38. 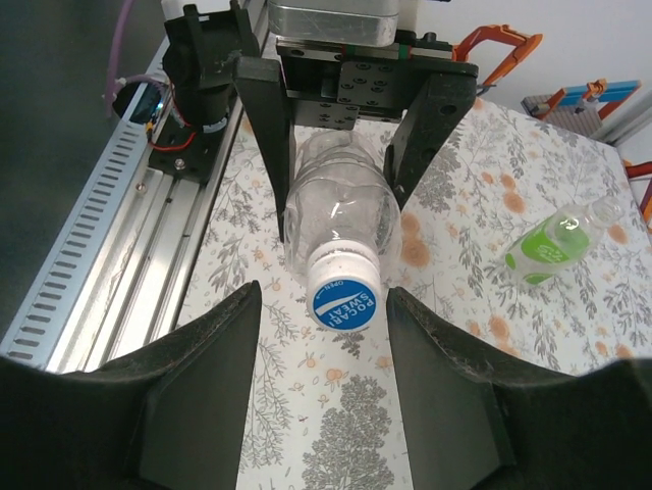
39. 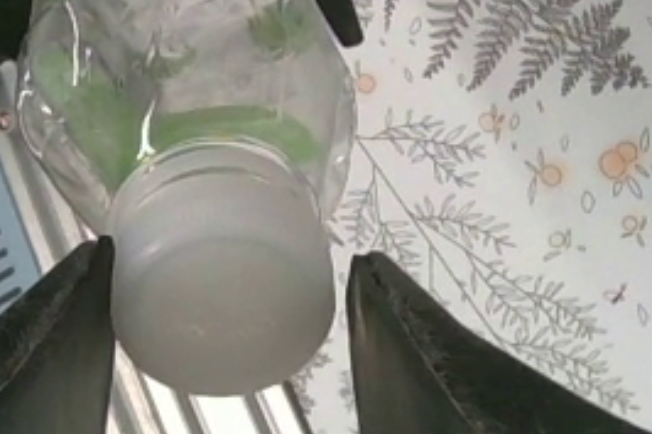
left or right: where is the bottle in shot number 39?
Left
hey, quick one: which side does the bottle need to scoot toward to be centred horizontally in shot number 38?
Left
